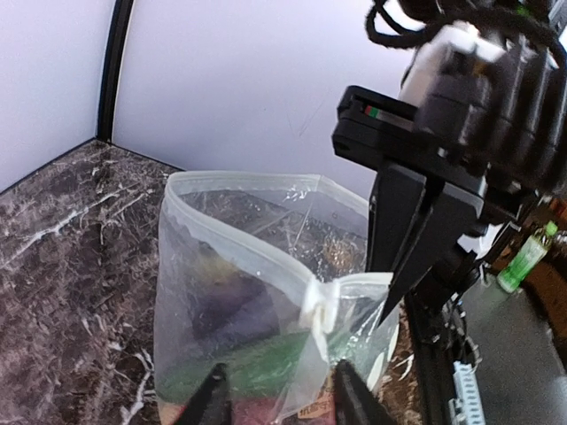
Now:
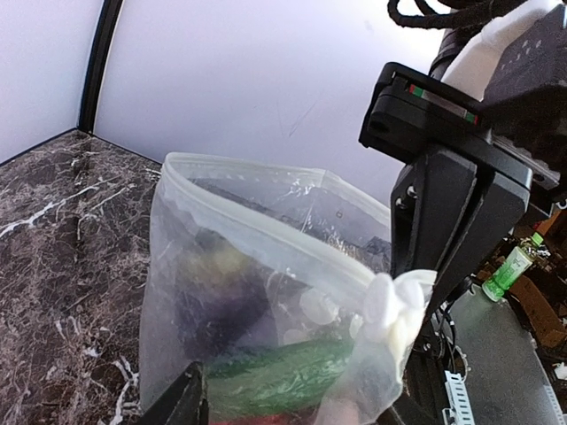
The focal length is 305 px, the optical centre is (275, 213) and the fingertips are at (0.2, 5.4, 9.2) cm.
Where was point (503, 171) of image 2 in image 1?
[454, 181]
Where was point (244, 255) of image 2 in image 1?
[227, 261]
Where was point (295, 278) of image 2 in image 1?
[263, 280]
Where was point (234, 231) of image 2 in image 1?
[218, 242]
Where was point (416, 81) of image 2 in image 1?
[373, 102]
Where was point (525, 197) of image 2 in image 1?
[477, 204]
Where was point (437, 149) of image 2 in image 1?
[388, 164]
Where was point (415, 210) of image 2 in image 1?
[374, 218]
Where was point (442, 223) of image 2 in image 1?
[395, 230]
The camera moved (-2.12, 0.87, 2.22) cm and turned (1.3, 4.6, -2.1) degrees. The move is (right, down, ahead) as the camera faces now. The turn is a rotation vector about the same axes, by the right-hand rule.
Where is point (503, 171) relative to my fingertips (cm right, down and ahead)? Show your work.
Match in image 1: (454, 181)
Lens distortion: too large to triangulate
Depth ≈ 9.0 cm
Right of the camera ≈ 8.4 cm
Down from the camera ≈ -1.6 cm
From the fingertips = (right, down, depth) - fingertips = (8.4, -1.6, 9.0) - (0.2, 5.4, 9.2) = (8.2, -7.0, -0.2) cm
Between the fingers? no
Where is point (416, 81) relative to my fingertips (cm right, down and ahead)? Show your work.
Match in image 1: (373, 102)
Lens distortion: too large to triangulate
Depth ≈ 10.3 cm
Right of the camera ≈ 5.5 cm
Down from the camera ≈ -5.2 cm
From the fingertips = (right, down, depth) - fingertips = (5.5, -5.2, 10.3) - (0.2, 5.4, 9.2) = (5.3, -10.6, 1.1) cm
Between the fingers? no
